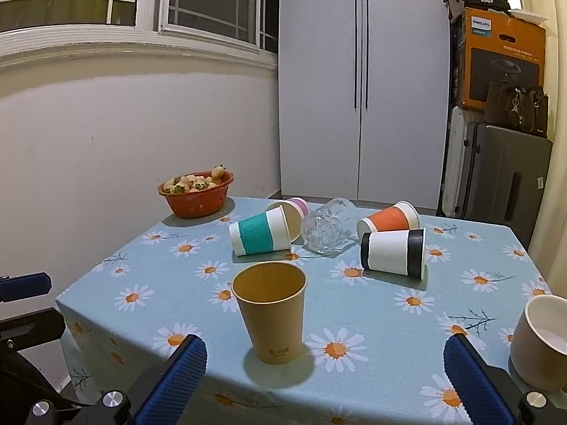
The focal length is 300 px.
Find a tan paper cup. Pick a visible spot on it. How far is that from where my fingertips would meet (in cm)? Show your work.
Where the fingertips would meet: pixel (325, 338), depth ≈ 12.9 cm
Tan paper cup: pixel (271, 317), depth ≈ 24.8 cm
Forward = object depth − fingertip depth = 24.8 − 12.9 = 11.9 cm
Right of the fingertips ≈ -4.5 cm
Down from the fingertips ≈ 1.5 cm
Straight-line distance = √(forward² + right² + down²) = √(11.9² + (-4.5)² + 1.5²) = 12.8 cm
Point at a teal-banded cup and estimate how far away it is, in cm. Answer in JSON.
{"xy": [262, 236], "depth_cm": 45.2}
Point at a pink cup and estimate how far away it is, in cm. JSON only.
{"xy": [296, 206], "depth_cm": 49.5}
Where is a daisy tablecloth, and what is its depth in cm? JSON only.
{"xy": [375, 322], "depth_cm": 34.3}
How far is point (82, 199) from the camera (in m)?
0.59
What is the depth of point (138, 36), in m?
0.58
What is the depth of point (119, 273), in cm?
42.4
